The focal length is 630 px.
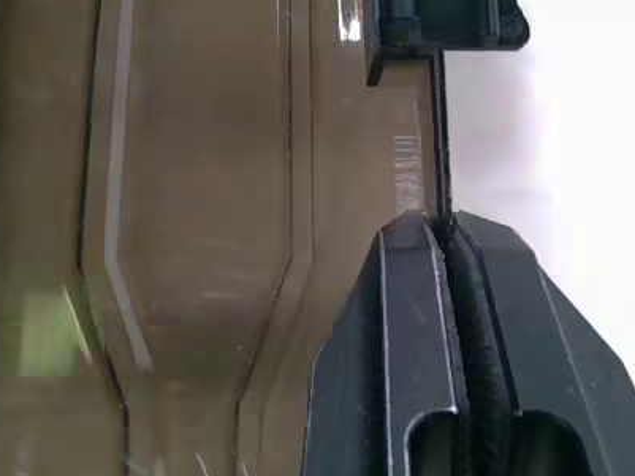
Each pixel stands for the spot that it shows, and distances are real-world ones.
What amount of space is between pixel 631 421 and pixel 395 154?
66 millimetres

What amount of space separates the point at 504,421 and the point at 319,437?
18 millimetres

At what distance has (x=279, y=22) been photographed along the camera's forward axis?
12.4cm

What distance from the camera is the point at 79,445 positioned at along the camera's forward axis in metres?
0.104

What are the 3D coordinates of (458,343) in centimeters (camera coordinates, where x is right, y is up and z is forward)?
(1.6, -1.2, 7.1)

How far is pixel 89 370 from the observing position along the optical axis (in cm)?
10.6

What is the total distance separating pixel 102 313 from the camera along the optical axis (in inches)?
4.29

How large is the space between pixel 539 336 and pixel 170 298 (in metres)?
0.067

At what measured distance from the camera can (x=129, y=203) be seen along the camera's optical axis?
0.375 ft

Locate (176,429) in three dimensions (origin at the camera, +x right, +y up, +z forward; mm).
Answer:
(-23, -31, 106)

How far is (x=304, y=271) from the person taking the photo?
11.3cm

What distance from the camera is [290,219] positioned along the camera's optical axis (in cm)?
11.6

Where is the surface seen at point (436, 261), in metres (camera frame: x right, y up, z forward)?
(0.015, -0.003, 0.078)

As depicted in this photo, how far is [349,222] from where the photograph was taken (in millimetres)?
114

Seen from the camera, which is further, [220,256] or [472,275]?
[220,256]

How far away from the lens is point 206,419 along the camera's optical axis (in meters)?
0.107

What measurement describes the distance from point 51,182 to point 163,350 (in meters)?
0.036

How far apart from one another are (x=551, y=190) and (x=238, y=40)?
0.079m

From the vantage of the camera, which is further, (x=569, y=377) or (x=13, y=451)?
(x=13, y=451)
